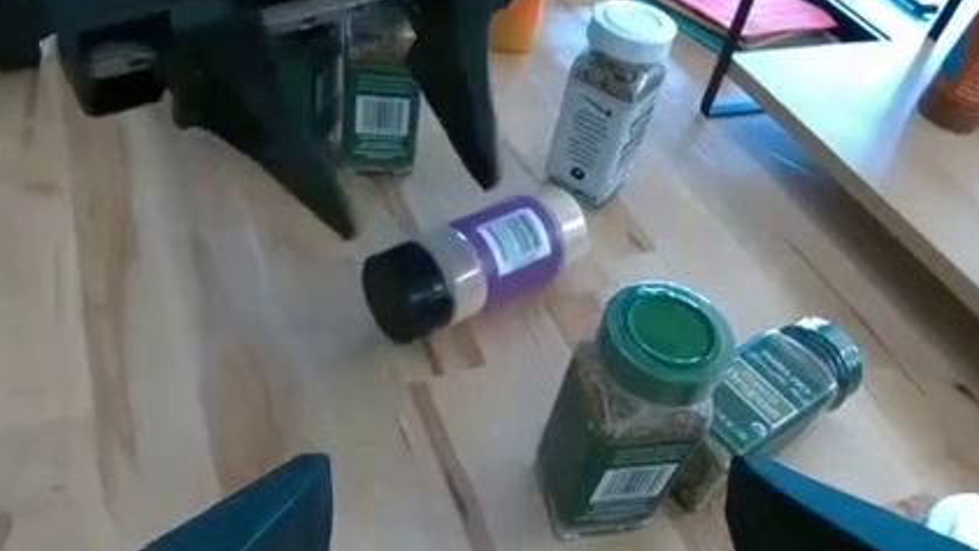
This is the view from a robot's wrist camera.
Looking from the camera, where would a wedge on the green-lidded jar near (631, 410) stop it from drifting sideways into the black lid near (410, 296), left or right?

left

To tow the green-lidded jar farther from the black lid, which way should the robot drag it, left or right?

right

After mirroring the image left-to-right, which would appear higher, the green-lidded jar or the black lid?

the black lid

